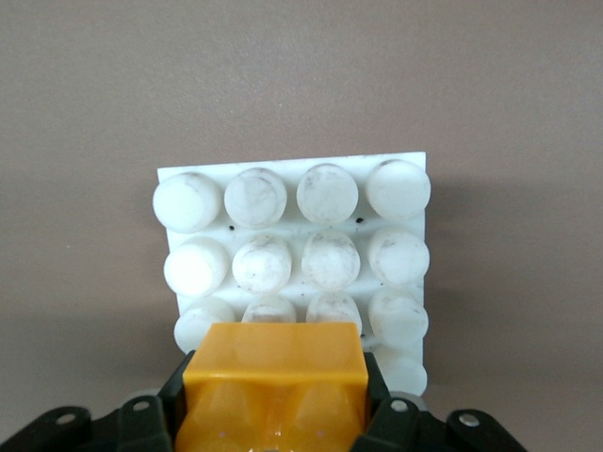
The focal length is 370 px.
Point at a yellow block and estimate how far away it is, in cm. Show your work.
Position in the image: (273, 372)
Edge pixels: (185, 387), (366, 387)
Span in pixels = 366 − 185 = 181 px
Real span ≈ 6.0 cm
Distance = focal length × real span / span in pixels = 370 × 6.0 / 181 = 12.3 cm
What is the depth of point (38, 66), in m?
0.169
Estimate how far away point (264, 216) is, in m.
0.163
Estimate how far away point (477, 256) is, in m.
0.191
